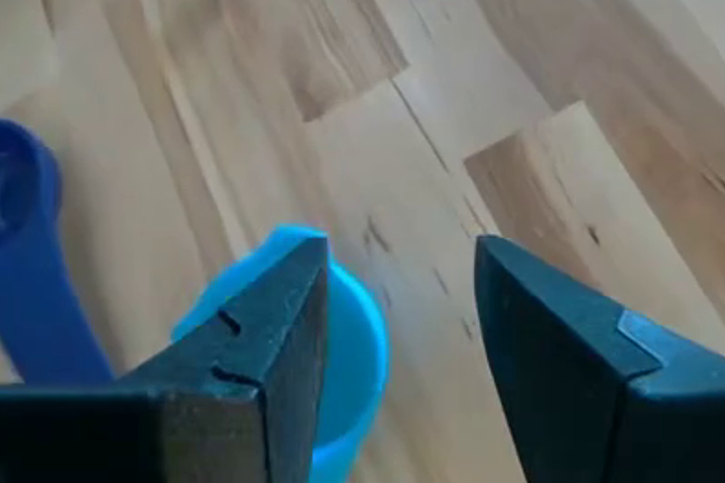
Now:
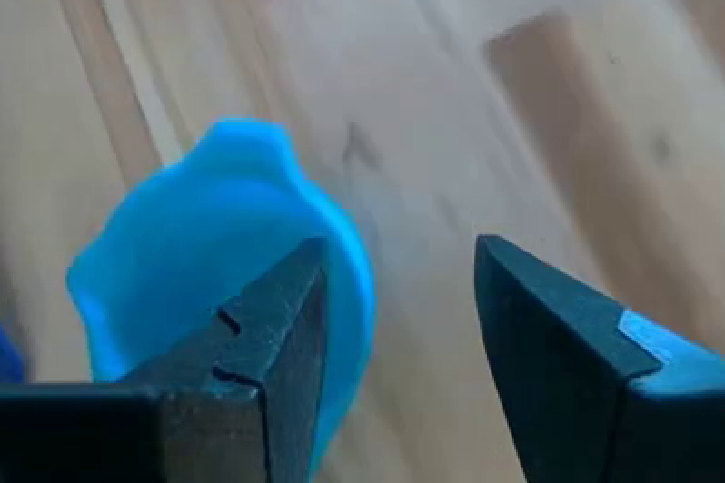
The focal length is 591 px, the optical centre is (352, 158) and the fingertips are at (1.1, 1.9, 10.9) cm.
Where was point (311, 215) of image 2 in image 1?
[344, 291]
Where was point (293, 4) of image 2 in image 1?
[326, 130]
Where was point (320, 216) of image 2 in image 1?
[350, 292]
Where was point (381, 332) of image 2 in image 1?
[396, 376]
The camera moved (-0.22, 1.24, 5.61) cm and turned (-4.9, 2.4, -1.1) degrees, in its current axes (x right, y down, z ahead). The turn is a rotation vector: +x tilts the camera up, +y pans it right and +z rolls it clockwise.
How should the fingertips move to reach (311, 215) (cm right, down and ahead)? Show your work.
In image 1: (344, 291)
Lens distortion: small
Without the rotation = (344, 291) rotated by (4.9, -2.4, 1.1) degrees = (317, 239)
Shift in y = 239 - 215 = 24 px
Pixels from centre = 239 - 158 = 81 px
Depth = (focal length × move down - pixels from centre × move ahead) / shift = (591 × 1.24 - 81 × 5.61) / 24 = (732.84 - 454.41) / 24 = 278.43 / 24 = 11.6 cm
Right of the camera = (x - centre x) × depth / focal length = (311 - 352) × 11.6 / 591 = -0.8 cm
Down from the camera = (y - centre y) × depth / focal length = (215 - 158) × 11.6 / 591 = 1.1 cm
From the fingertips = (right, down, depth) - fingertips = (-0.8, 1.1, 11.6) - (1.1, 1.9, 10.9) = (-1.9, -0.8, 0.7) cm
Would closing now pinch that exact spot? maybe
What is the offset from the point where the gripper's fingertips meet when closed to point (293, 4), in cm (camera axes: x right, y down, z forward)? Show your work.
In image 1: (326, 130)
Lens distortion: small
Without the rotation = (326, 130) rotated by (4.9, -2.4, 1.1) degrees = (302, 78)
Shift in y = 78 - 4 = 74 px
Pixels from centre = 78 - 158 = -80 px
Depth = (focal length × move down - pixels from centre × move ahead) / shift = (591 × 1.24 - (-80) × 5.61) / 74 = (732.84 - (-448.8)) / 74 = 1181.64 / 74 = 16.0 cm
Right of the camera = (x - centre x) × depth / focal length = (293 - 352) × 16.0 / 591 = -1.6 cm
Down from the camera = (y - centre y) × depth / focal length = (4 - 158) × 16.0 / 591 = -4.2 cm
From the fingertips = (right, down, depth) - fingertips = (-1.6, -4.2, 16.0) - (1.1, 1.9, 10.9) = (-2.7, -6.1, 5.1) cm
Would closing now pinch that exact spot? no
